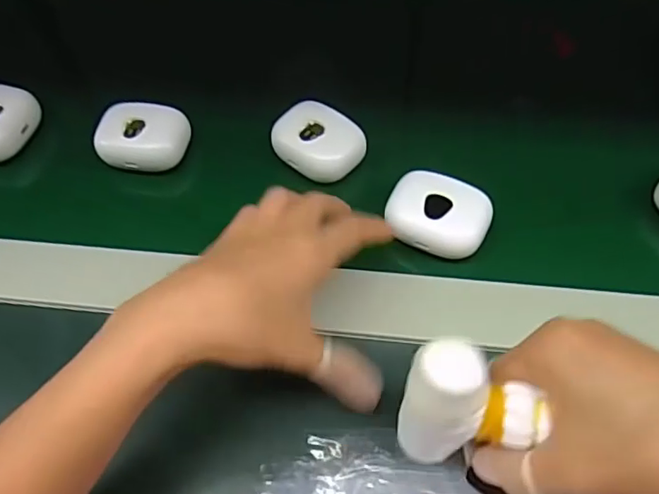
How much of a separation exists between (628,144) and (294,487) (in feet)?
1.79

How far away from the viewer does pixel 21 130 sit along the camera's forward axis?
393mm

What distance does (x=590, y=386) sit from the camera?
184 mm

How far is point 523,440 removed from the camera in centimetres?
20.8

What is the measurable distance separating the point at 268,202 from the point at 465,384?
142 millimetres

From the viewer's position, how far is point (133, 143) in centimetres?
36.8

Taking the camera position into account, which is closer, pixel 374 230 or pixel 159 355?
pixel 159 355

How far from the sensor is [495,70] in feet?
2.18

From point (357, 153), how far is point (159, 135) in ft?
0.43

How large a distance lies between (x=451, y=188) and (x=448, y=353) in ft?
0.49

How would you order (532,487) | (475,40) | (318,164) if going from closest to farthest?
(532,487) → (318,164) → (475,40)

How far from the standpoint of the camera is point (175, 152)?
376mm

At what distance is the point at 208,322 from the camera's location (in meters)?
0.21

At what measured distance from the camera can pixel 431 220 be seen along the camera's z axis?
32.0 cm

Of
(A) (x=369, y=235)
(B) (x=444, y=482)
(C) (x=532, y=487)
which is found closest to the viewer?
(C) (x=532, y=487)

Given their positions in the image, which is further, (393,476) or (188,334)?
(393,476)

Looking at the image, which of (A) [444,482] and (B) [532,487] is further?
(A) [444,482]

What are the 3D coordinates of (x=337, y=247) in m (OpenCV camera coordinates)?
(0.004, 0.000, 0.264)

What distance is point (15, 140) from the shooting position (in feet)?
1.28

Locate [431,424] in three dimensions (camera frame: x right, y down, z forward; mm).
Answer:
(38, 66, 206)

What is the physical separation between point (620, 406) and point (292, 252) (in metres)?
0.14

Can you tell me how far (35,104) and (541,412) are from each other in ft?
1.26

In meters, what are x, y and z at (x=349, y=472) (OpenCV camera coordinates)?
(0.010, 0.107, 0.265)
